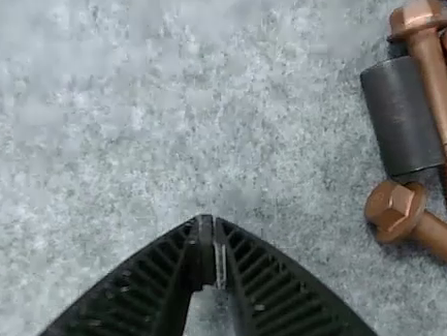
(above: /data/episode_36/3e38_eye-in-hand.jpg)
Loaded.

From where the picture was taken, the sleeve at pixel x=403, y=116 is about 13.8 cm away.
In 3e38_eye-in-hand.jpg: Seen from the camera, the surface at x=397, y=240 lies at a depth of 14.1 cm.
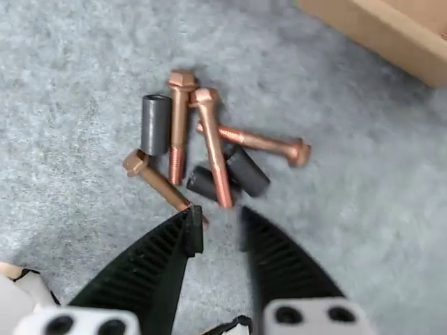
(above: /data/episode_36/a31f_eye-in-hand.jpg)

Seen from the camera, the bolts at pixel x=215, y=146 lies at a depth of 19.4 cm.
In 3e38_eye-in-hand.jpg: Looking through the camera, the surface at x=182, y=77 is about 14.6 cm away.
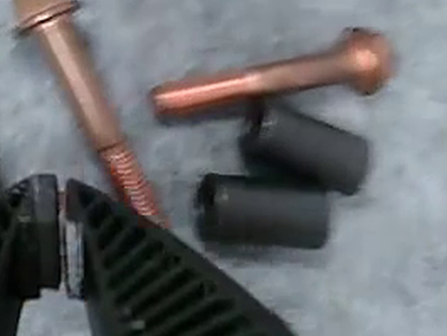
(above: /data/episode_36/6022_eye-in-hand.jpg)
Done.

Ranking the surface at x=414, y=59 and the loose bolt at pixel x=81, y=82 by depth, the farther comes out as the surface at x=414, y=59.
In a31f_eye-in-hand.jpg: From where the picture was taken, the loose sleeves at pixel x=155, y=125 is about 18.7 cm away.
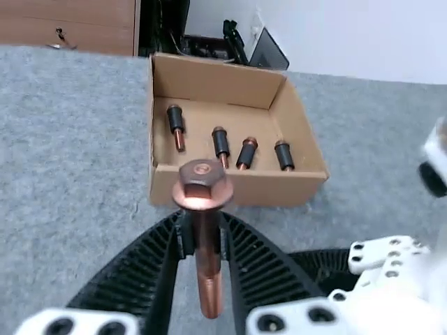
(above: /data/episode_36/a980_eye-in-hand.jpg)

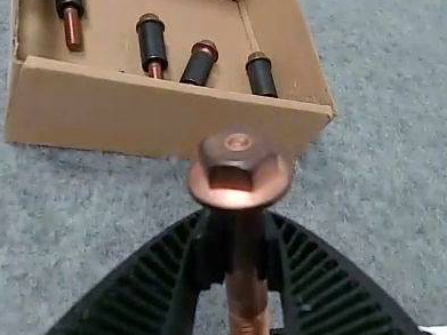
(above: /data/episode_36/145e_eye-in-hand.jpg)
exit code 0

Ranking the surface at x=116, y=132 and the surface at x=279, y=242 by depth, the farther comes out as the surface at x=116, y=132.
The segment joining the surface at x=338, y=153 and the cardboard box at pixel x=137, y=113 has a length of 18.5 cm.
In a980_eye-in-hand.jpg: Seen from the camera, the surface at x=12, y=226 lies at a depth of 30.9 cm.
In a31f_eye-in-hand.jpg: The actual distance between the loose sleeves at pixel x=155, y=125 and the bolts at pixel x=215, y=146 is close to 3.8 cm.
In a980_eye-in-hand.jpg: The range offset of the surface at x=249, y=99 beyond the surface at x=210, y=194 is 33.5 cm.
